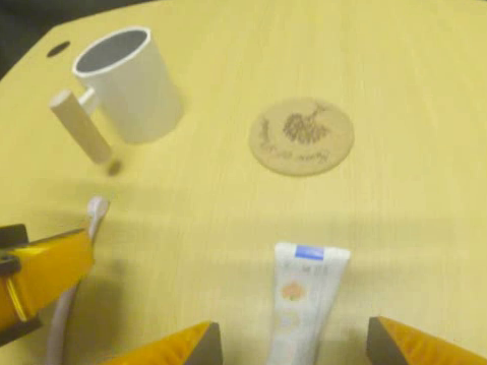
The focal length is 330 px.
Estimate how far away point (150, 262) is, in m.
0.230
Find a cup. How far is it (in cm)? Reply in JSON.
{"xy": [121, 71], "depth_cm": 22.1}
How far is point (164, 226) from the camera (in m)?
0.249
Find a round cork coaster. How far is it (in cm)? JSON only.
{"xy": [302, 130], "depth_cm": 29.8}
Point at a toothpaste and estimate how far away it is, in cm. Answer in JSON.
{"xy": [311, 264], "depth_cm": 21.1}
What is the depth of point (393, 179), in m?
0.260
